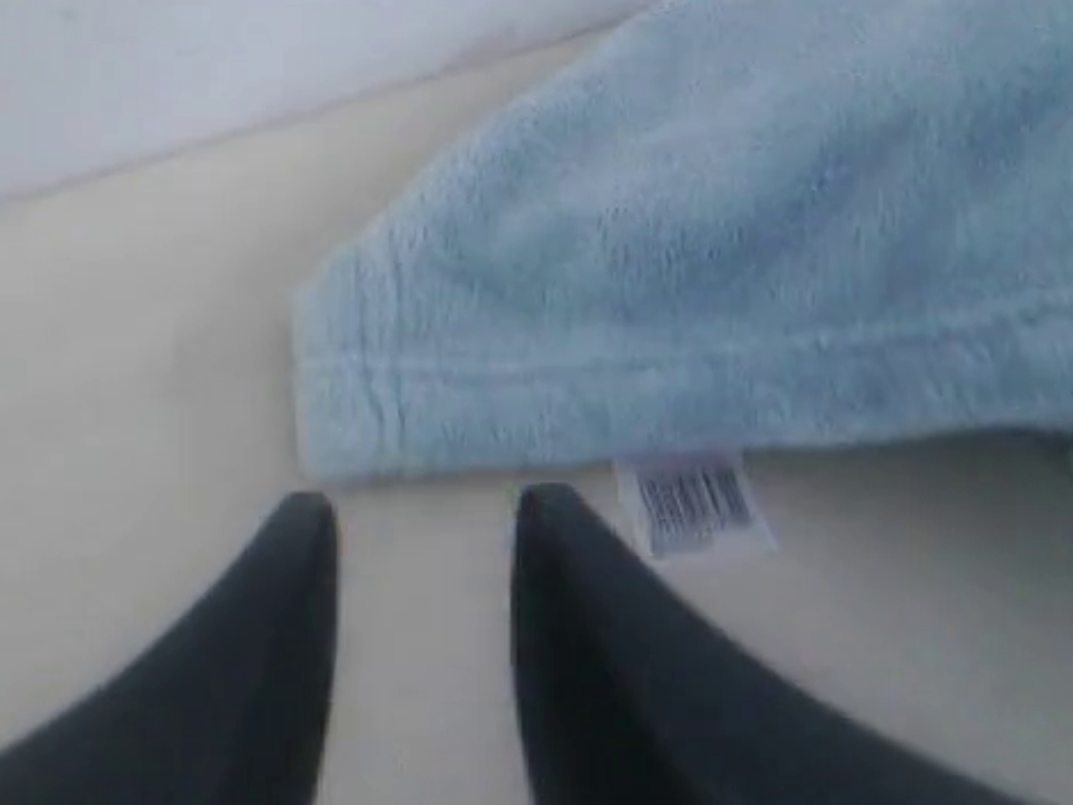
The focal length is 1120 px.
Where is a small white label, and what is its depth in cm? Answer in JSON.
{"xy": [692, 504], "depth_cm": 23.7}
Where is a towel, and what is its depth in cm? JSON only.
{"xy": [838, 202], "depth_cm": 23.1}
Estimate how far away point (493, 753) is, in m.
0.201
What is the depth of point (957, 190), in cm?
22.2
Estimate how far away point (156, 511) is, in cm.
21.7
